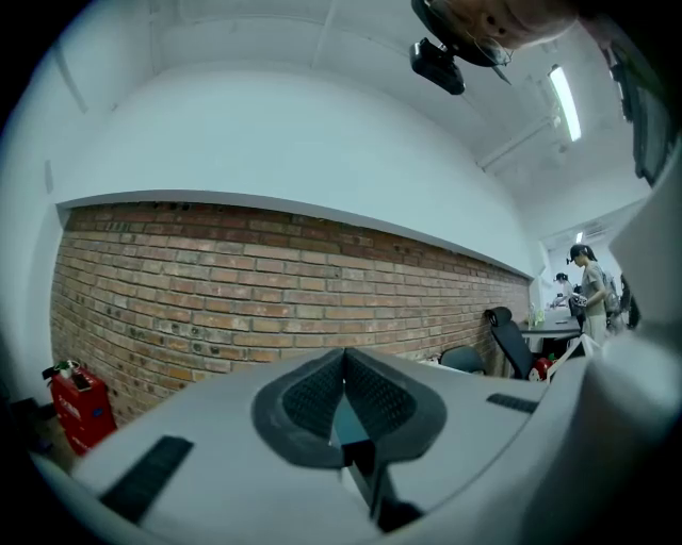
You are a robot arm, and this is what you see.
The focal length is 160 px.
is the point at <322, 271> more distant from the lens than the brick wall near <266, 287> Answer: yes
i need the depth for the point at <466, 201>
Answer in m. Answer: approximately 1.027 m
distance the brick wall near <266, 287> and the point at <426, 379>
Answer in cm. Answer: approximately 62.0 cm
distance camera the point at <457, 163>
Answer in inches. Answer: approximately 46.2 in
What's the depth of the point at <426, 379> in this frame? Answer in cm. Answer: approximately 6.4 cm
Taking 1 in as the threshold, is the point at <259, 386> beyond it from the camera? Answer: yes
